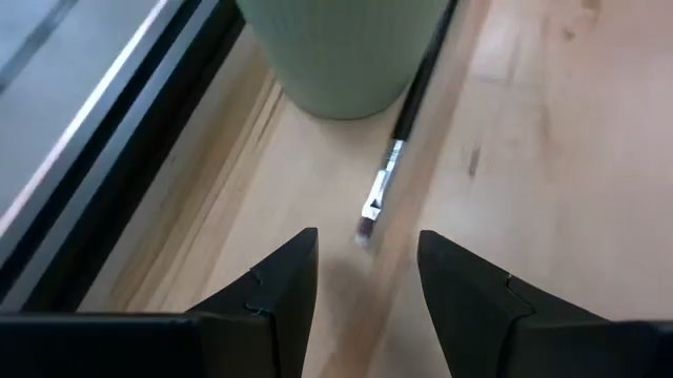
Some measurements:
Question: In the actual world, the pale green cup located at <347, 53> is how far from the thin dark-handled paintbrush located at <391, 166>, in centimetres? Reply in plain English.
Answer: The distance is about 4.4 cm.

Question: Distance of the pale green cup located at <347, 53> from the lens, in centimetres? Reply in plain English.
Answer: It's about 9.1 cm away.

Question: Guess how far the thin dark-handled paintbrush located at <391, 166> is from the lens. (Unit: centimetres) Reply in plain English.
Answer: I'd estimate 12.1 cm.

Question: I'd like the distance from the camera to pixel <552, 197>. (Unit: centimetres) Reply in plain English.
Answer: About 11.5 cm.

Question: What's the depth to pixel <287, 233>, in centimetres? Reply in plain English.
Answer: It's about 11.4 cm away.

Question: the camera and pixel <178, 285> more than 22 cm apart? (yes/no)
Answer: no

